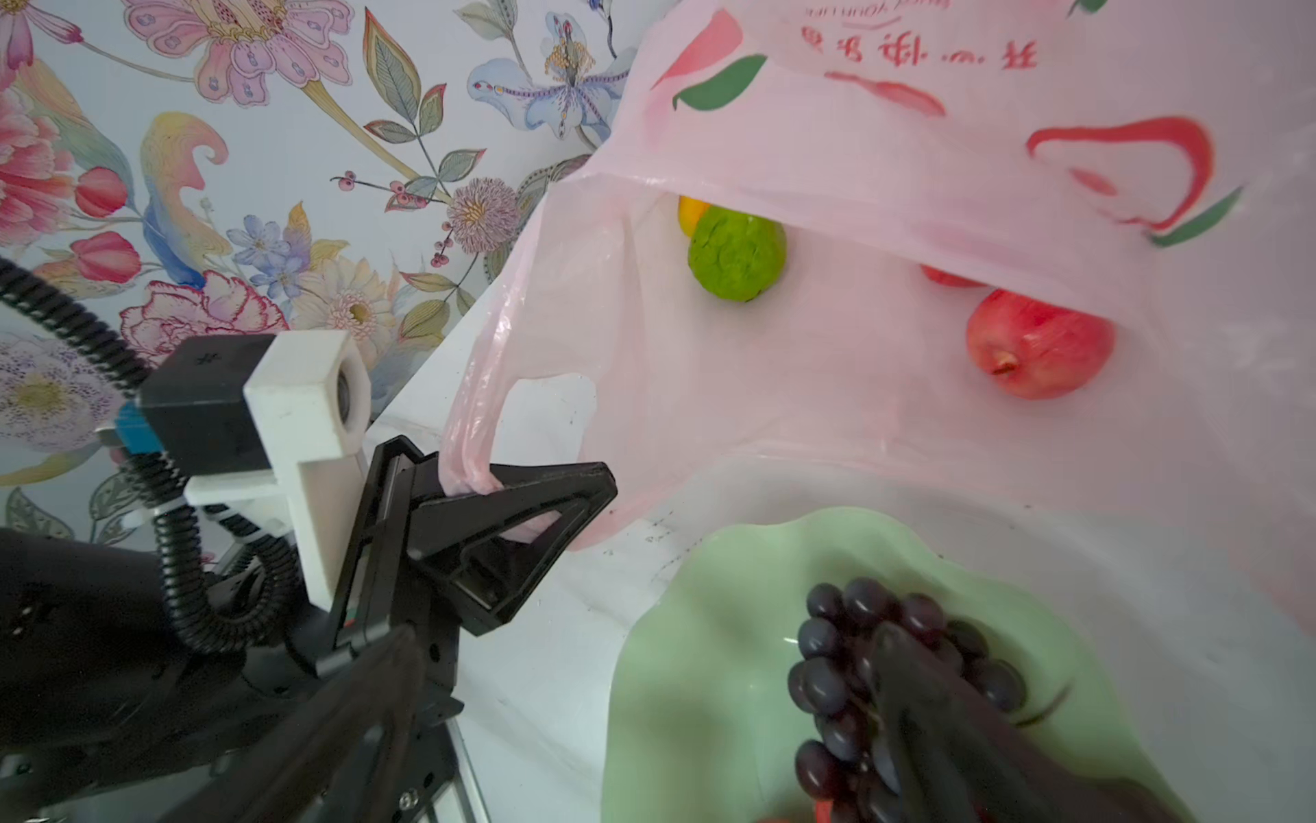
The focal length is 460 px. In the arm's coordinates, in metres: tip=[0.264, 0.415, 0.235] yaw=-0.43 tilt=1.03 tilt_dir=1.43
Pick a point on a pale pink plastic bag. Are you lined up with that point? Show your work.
Pale pink plastic bag: at (1071, 152)
Spot straight below the gripper: (796, 652)
Error right in the picture: about 0.151 m
Error up in the picture: about 0.158 m
Picture right, in the arm's axes = (cos(yaw), sin(yaw)) = (cos(-0.43), sin(-0.43)) = (0.909, -0.417)
Picture up, in the arm's axes = (-sin(yaw), cos(yaw)) = (0.417, 0.909)
Move = error right * picture right + error up * picture up = 0.151 * (0.909, -0.417) + 0.158 * (0.417, 0.909) = (0.203, 0.081) m
Goal = tip + move = (0.264, 0.415) + (0.203, 0.081) = (0.467, 0.496) m
Distance to move = sqrt(0.203^2 + 0.081^2) = 0.219 m
Lined up (within 0.02 m)? 0.219 >= 0.02, so no
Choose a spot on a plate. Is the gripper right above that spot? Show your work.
Plate: at (710, 730)
Spot straight below the gripper: (796, 652)
Error right in the picture: about -0.051 m
Error up in the picture: about -0.035 m
Picture right, in the arm's axes = (cos(yaw), sin(yaw)) = (cos(-0.43), sin(-0.43)) = (0.909, -0.417)
Picture up, in the arm's axes = (-sin(yaw), cos(yaw)) = (0.417, 0.909)
Move = error right * picture right + error up * picture up = -0.051 * (0.909, -0.417) + (-0.035) * (0.417, 0.909) = (-0.061, -0.011) m
Goal = tip + move = (0.264, 0.415) + (-0.061, -0.011) = (0.203, 0.404) m
Distance to move = sqrt((-0.061)^2 + (-0.011)^2) = 0.062 m
Lined up (within 0.02 m)? 0.062 >= 0.02, so no
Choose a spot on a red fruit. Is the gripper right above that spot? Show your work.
Red fruit: at (1044, 347)
Spot straight below the gripper: (796, 652)
Error right in the picture: about 0.146 m
Error up in the picture: about 0.121 m
Picture right, in the arm's axes = (cos(yaw), sin(yaw)) = (cos(-0.43), sin(-0.43)) = (0.909, -0.417)
Picture up, in the arm's axes = (-sin(yaw), cos(yaw)) = (0.417, 0.909)
Move = error right * picture right + error up * picture up = 0.146 * (0.909, -0.417) + 0.121 * (0.417, 0.909) = (0.183, 0.049) m
Goal = tip + move = (0.264, 0.415) + (0.183, 0.049) = (0.447, 0.464) m
Distance to move = sqrt(0.183^2 + 0.049^2) = 0.189 m
Lined up (within 0.02 m)? 0.189 >= 0.02, so no
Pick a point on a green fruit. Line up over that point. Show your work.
Green fruit: at (737, 244)
Spot straight below the gripper: (796, 652)
Error right in the picture: about 0.009 m (measured in the arm's xy plane; from this camera angle, the point appears left of the landing spot)
Error up in the picture: about 0.242 m
Picture right, in the arm's axes = (cos(yaw), sin(yaw)) = (cos(-0.43), sin(-0.43)) = (0.909, -0.417)
Picture up, in the arm's axes = (-sin(yaw), cos(yaw)) = (0.417, 0.909)
Move = error right * picture right + error up * picture up = 0.009 * (0.909, -0.417) + 0.242 * (0.417, 0.909) = (0.109, 0.216) m
Goal = tip + move = (0.264, 0.415) + (0.109, 0.216) = (0.373, 0.631) m
Distance to move = sqrt(0.109^2 + 0.216^2) = 0.242 m
Lined up before the move (within 0.02 m)? 0.242 >= 0.02, so no
